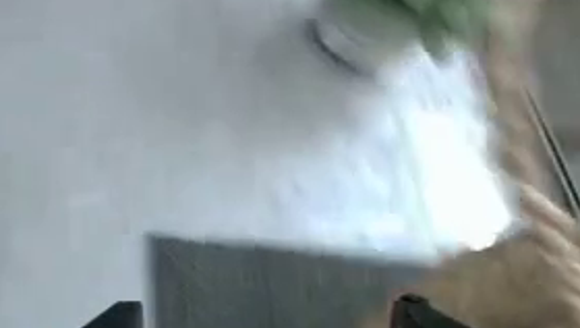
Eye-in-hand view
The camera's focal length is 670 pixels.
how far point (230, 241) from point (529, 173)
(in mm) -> 254
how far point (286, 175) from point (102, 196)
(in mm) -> 136
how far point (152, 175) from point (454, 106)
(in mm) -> 313
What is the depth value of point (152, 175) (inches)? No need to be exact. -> 17
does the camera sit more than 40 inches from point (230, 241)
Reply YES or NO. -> NO
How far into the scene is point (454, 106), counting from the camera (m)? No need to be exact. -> 0.62
